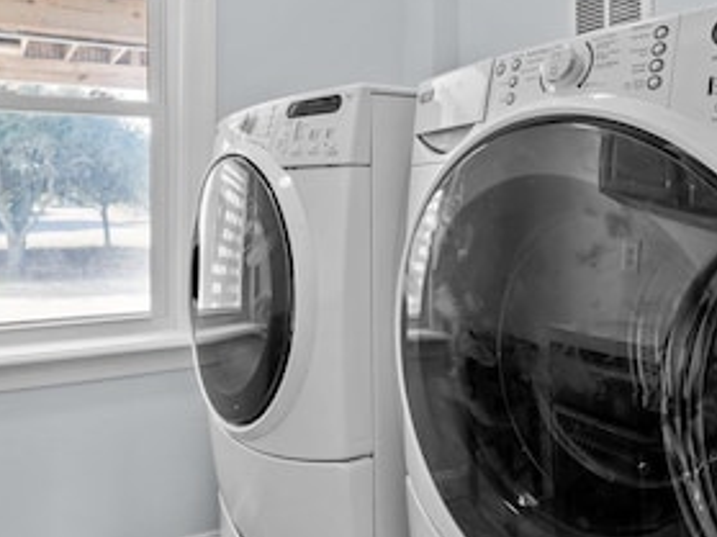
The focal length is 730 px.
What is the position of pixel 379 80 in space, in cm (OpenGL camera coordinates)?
(6, 62, -235)

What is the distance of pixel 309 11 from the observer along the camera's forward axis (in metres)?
2.19

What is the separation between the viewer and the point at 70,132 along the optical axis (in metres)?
1.95

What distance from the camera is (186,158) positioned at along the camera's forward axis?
2.03 metres

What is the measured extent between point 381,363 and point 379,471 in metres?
0.17

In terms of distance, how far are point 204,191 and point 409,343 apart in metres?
0.75

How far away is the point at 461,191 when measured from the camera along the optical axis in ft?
3.18

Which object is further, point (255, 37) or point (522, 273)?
point (255, 37)

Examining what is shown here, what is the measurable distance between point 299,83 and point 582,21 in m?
0.82

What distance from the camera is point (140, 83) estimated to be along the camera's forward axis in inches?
80.5

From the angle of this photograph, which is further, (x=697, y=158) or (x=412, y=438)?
(x=412, y=438)

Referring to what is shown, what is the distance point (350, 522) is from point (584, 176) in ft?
2.33

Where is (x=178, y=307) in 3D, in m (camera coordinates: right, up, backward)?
(-0.52, -0.10, -2.07)

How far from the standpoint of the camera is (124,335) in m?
2.02

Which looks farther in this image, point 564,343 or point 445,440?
point 445,440

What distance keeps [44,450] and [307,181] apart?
1.14 meters

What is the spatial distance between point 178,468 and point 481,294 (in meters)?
1.41

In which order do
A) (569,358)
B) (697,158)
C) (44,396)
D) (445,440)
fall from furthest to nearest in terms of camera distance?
(44,396) → (445,440) → (569,358) → (697,158)

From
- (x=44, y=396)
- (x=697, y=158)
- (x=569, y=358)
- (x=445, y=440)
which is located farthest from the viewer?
(x=44, y=396)

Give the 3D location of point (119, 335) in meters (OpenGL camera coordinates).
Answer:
(-0.67, -0.18, -2.01)

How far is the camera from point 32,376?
1.84 metres

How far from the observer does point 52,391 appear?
1.88m

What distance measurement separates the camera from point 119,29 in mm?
2009
